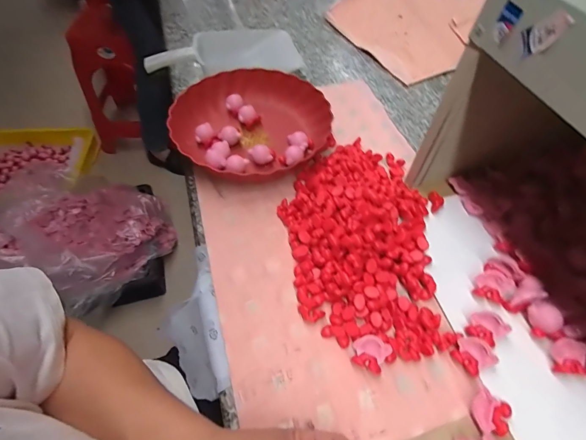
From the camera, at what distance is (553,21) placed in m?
0.244

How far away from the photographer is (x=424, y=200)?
453 mm

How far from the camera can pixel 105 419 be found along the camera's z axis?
296mm

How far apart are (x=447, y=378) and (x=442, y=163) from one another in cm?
26.3

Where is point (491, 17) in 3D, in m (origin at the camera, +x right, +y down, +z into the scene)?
(0.176, -0.179, 0.292)

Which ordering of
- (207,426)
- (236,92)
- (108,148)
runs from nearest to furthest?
(207,426), (236,92), (108,148)

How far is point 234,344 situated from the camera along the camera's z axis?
1.157ft

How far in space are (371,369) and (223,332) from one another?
16.1 cm

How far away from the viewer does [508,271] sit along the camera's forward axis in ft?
1.245

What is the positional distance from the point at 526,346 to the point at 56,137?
1.888 metres

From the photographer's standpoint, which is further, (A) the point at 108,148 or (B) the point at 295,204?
(A) the point at 108,148

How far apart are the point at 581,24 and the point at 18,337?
479 mm

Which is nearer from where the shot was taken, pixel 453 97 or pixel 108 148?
pixel 453 97

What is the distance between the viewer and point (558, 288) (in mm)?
372

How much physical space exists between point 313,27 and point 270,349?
711mm

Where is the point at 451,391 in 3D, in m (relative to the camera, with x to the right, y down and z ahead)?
(0.163, 0.177, 0.339)

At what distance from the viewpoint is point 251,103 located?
565 mm

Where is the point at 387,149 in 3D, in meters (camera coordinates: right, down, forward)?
(0.153, -0.114, 0.535)

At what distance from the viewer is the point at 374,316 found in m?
0.369

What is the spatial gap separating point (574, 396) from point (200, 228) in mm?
450

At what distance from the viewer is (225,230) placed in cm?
45.3

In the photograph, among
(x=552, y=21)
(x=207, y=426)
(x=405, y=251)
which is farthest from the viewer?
(x=405, y=251)

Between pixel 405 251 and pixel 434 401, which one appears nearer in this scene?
pixel 434 401
